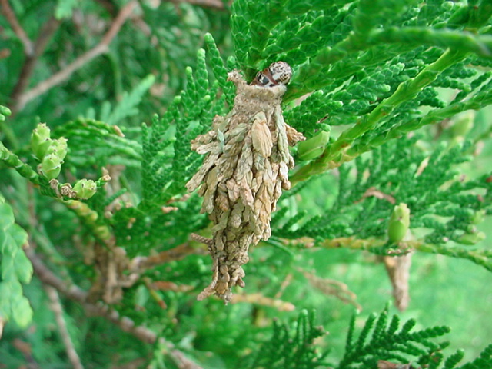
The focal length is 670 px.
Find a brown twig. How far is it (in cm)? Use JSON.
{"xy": [104, 310], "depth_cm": 17.8}
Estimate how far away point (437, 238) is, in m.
0.143
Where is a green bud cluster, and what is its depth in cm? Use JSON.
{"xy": [48, 151], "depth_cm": 11.7}
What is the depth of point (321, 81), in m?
0.110
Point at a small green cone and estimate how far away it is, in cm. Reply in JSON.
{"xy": [398, 223], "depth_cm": 13.7}
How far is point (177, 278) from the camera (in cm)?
16.6
